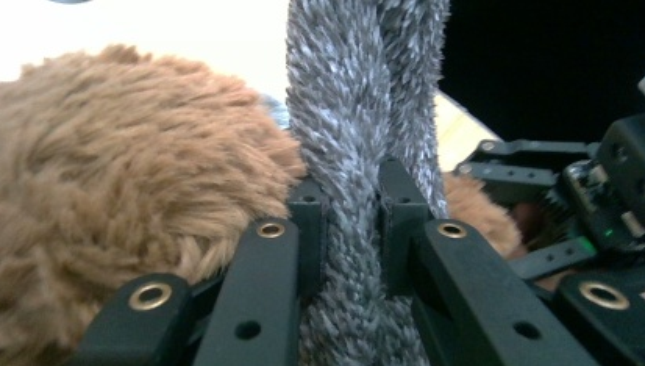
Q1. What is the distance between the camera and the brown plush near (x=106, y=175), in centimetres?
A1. Approximately 9.1 centimetres

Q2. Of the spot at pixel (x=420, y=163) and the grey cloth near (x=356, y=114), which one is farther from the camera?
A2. The spot at pixel (x=420, y=163)

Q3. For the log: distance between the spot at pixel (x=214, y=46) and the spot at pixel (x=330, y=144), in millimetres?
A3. Approximately 278 millimetres

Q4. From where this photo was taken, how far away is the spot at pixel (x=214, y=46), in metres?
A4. Approximately 0.321 metres

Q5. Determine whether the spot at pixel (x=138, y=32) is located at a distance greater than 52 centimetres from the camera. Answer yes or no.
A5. No

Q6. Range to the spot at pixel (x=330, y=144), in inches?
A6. Approximately 3.7 inches

